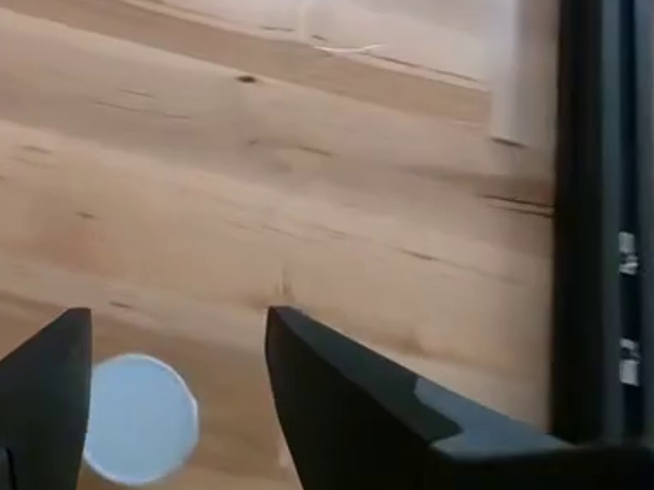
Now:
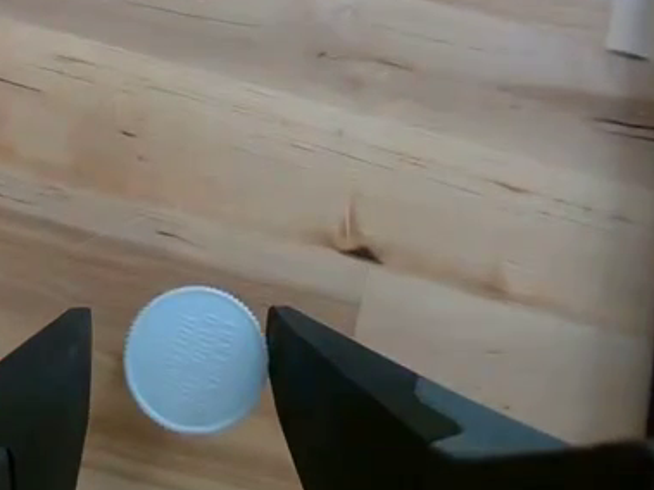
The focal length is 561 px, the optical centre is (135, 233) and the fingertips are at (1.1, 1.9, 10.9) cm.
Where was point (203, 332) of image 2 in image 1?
[143, 394]
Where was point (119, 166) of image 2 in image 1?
[78, 244]
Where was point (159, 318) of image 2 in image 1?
[104, 382]
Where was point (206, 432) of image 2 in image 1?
[148, 482]
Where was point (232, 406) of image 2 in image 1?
[170, 458]
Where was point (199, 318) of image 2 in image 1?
[138, 383]
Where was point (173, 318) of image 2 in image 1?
[117, 382]
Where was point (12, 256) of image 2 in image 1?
out of view
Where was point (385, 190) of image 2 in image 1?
[313, 260]
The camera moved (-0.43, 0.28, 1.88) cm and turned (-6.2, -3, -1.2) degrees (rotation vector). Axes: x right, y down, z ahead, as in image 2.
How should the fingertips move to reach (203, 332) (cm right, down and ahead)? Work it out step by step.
Same point in image 1: (143, 394)
Lens distortion: small
Corrected for the turn = (143, 394) rotated by (6.2, 3, 1.2) degrees = (169, 331)
Shift in x = 169 - 203 = -34 px
Pixels from centre = 169 - 135 = 34 px
Depth = (focal length · move right - pixels from centre · move ahead) / shift = (561 · (-0.43) - 34 · 1.88) / (-34) = (-241.23 - 63.92) / (-34) = -305.15 / (-34) = 9.0 cm
Right of the camera = (x - centre x) · depth / focal length = (203 - 135) · 9.0 / 561 = 1.1 cm
Down from the camera = (y - centre y) · depth / focal length = (332 - 233) · 9.0 / 561 = 1.6 cm
Offset = (right, down, depth) - fingertips = (1.1, 1.6, 9.0) - (1.1, 1.9, 10.9) = (0.0, -0.3, -1.9) cm
Between the fingers? yes
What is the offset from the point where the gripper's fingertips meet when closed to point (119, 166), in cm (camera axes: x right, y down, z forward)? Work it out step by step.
Same point in image 1: (78, 244)
Lens distortion: small
Corrected for the turn = (78, 244) rotated by (6.2, 3, 1.2) degrees = (108, 182)
Shift in y = 182 - 166 = 16 px
Pixels from centre = 182 - 233 = -51 px
Depth = (focal length · move down - pixels from centre · move ahead) / shift = (561 · 0.28 - (-51) · 1.88) / 16 = (157.08 - (-95.88)) / 16 = 252.96 / 16 = 15.8 cm
Right of the camera = (x - centre x) · depth / focal length = (119 - 135) · 15.8 / 561 = -0.5 cm
Down from the camera = (y - centre y) · depth / focal length = (166 - 233) · 15.8 / 561 = -1.9 cm
Offset = (right, down, depth) - fingertips = (-0.5, -1.9, 15.8) - (1.1, 1.9, 10.9) = (-1.6, -3.8, 4.9) cm
Between the fingers? no
